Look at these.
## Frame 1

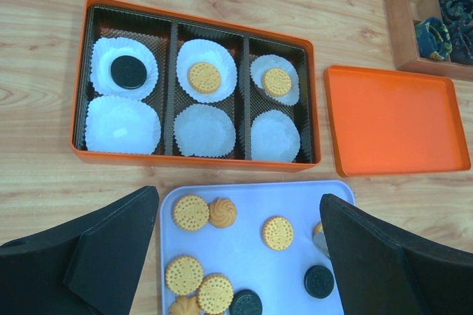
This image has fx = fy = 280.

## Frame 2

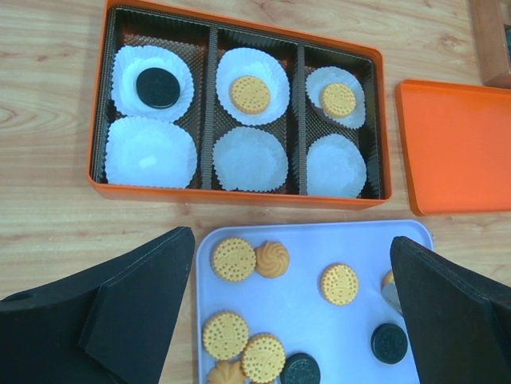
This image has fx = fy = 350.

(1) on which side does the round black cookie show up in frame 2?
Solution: right
